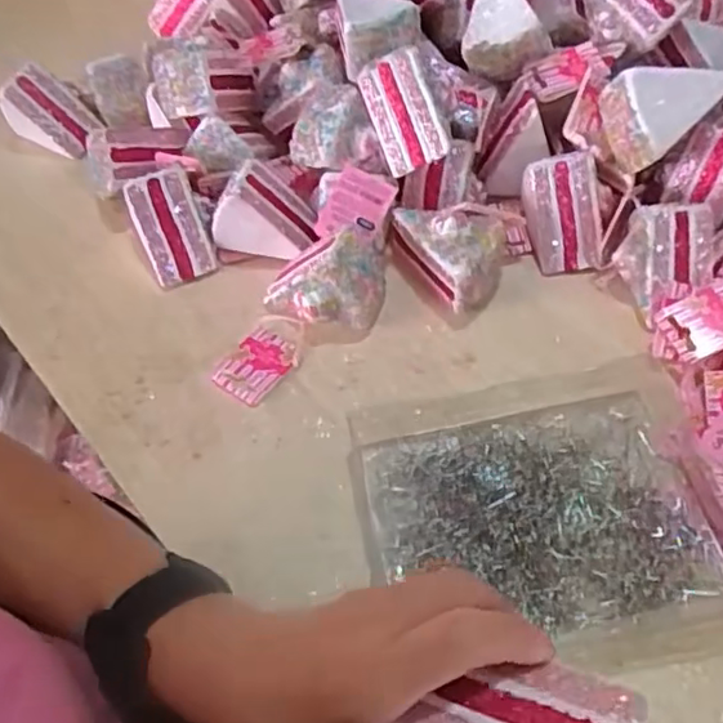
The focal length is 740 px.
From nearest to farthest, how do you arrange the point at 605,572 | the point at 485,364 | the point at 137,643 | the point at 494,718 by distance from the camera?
the point at 494,718, the point at 137,643, the point at 605,572, the point at 485,364

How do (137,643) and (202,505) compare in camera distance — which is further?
(202,505)

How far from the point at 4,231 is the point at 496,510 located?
1.723 ft

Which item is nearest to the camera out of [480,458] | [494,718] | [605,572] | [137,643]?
[494,718]

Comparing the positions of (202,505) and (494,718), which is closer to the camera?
(494,718)

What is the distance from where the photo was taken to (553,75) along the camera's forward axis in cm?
60.9

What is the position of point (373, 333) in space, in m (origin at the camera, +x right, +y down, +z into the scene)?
(0.009, -0.022, 0.582)

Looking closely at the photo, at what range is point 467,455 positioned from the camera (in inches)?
19.71

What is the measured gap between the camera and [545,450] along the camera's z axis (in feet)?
1.629

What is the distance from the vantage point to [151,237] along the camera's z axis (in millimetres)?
627

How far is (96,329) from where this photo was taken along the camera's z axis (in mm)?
609

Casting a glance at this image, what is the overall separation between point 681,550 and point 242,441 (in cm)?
30.0

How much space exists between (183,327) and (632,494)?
36.3 centimetres

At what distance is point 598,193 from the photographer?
60.5 cm

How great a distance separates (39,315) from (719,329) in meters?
0.537

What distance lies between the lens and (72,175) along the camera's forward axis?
0.741 meters

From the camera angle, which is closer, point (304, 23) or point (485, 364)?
point (485, 364)

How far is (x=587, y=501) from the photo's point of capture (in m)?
0.474

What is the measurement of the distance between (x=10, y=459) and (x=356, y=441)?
0.227 m

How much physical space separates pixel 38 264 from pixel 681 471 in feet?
1.803

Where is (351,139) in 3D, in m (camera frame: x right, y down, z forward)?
(-0.009, -0.184, 0.612)

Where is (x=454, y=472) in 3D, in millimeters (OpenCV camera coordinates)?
(63, 75, 495)

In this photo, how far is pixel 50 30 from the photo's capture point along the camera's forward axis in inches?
41.80
